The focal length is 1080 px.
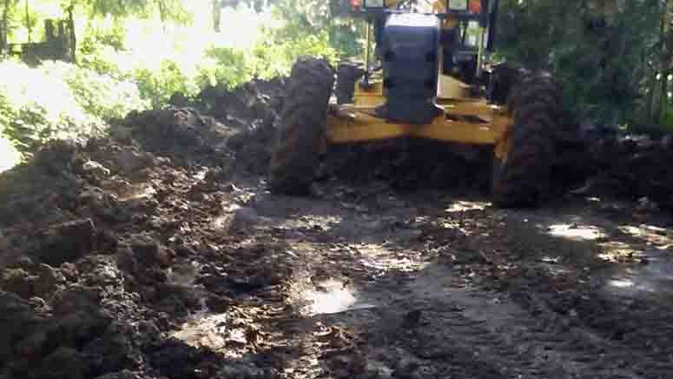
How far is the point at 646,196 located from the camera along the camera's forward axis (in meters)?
10.7

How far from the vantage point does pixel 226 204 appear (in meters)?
10.3

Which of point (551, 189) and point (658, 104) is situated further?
point (658, 104)

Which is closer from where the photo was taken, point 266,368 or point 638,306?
point 266,368

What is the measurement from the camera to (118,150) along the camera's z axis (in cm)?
1161

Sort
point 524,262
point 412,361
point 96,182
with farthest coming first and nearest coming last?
point 96,182, point 524,262, point 412,361

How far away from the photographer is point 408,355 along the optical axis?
19.3ft

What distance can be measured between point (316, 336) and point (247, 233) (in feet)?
9.54

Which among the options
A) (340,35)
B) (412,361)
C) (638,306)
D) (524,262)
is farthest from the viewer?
(340,35)

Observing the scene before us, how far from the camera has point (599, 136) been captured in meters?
13.5

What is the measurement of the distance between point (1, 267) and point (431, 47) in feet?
15.9

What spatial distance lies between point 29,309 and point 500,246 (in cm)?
401

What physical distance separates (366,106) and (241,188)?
1.59 m

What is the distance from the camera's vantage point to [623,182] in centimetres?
1111

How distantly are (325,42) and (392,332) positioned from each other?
86.2ft

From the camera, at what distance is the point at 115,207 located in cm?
869

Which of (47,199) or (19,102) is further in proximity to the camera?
(19,102)

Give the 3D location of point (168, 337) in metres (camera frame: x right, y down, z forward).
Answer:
(-0.92, 0.81, 6.03)

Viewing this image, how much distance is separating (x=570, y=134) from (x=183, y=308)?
278 inches

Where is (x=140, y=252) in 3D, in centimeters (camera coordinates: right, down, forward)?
(-133, 43, 749)

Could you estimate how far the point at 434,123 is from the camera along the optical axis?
10316 millimetres

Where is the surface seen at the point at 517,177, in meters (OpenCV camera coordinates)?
(1.69, -0.11, 9.98)

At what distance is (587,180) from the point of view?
11.4 meters
